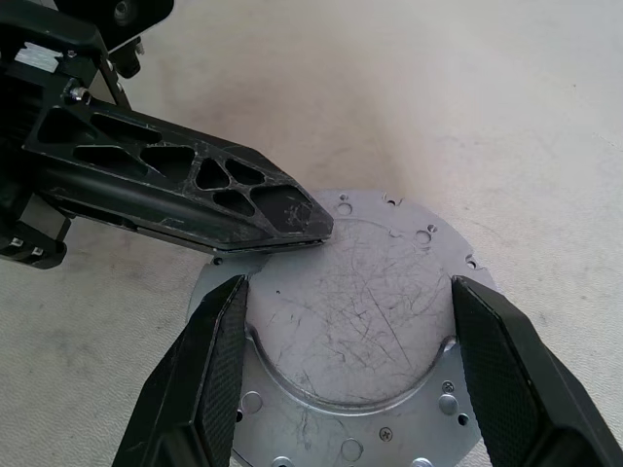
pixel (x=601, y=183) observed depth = 17.1cm
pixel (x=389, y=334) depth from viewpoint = 9.4cm
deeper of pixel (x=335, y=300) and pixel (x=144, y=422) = pixel (x=335, y=300)
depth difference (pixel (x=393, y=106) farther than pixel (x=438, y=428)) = 10.9cm
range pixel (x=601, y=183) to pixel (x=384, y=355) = 14.8cm
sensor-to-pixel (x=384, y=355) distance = 9.2cm
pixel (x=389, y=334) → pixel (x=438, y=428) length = 2.3cm
